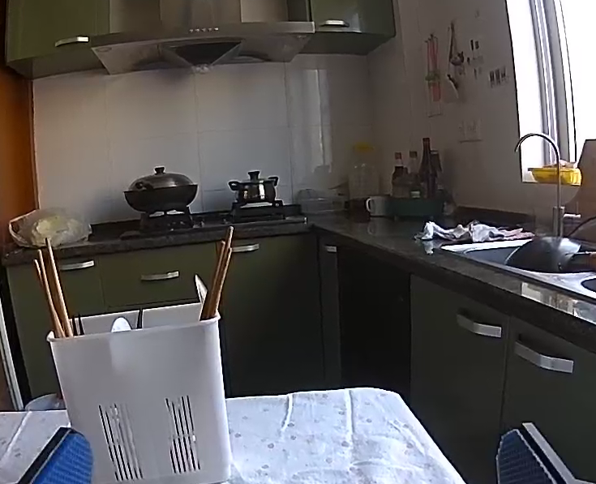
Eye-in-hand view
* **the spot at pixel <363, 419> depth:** 53.4 cm
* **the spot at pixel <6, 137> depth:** 195.7 cm
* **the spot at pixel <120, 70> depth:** 226.6 cm
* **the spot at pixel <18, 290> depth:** 181.2 cm
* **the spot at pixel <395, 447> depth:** 46.5 cm
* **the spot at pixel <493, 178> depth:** 173.1 cm
